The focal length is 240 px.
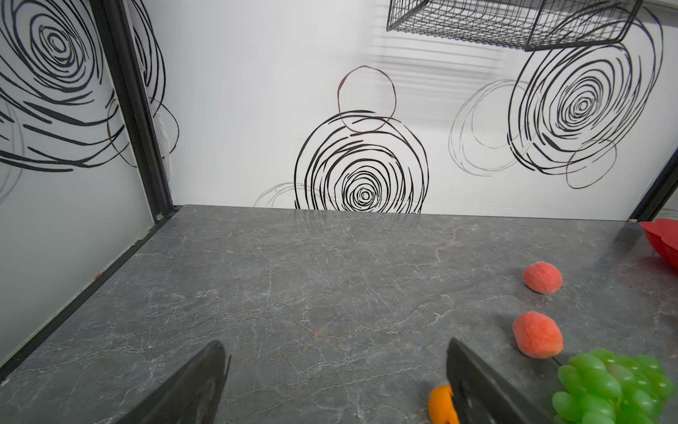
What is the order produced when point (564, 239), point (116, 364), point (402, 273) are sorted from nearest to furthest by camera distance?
point (116, 364) → point (402, 273) → point (564, 239)

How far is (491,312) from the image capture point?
30.8 cm

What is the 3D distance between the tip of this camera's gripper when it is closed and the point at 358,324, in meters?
0.194

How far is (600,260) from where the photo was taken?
43.6 cm

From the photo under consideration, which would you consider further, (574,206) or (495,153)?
(574,206)

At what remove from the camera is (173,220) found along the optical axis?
425 millimetres

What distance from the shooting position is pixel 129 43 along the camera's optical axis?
1.250ft

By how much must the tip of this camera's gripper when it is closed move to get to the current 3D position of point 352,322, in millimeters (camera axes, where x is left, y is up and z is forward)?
(-19, -66, 182)

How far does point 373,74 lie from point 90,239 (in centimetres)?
53.5

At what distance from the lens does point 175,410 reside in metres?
0.067

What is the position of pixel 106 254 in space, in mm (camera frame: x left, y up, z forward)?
(363, -57, 373)

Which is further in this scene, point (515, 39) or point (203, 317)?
point (515, 39)

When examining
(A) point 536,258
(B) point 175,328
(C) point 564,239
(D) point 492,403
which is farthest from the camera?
(C) point 564,239

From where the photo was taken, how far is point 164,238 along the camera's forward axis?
37.9 cm

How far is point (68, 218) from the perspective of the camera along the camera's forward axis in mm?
315

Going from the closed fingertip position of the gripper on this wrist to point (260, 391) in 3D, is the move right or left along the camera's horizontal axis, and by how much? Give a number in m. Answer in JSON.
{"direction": "left", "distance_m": 0.066}

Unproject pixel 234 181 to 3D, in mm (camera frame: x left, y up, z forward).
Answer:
(225, 70, 521)

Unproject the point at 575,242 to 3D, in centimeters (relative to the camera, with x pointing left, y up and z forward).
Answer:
(-49.3, -5.3, 48.8)

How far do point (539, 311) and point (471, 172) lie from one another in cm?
33.2

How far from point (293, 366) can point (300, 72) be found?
1.489ft

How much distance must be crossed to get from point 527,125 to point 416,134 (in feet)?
0.834

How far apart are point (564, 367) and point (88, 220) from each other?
0.598m

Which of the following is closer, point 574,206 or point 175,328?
point 175,328

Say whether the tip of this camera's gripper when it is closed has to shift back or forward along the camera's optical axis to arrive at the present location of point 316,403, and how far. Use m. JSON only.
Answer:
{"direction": "forward", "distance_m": 0.109}

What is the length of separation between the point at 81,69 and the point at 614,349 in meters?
0.768

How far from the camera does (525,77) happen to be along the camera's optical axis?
19.32 inches

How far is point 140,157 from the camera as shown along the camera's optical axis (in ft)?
1.442
